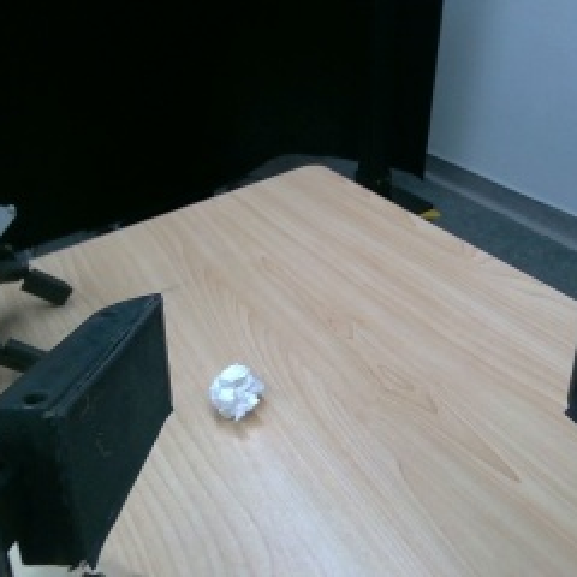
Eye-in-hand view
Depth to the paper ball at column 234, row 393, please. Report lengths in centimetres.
37.0 centimetres.

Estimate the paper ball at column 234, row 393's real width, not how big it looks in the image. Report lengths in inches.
1.3 inches.

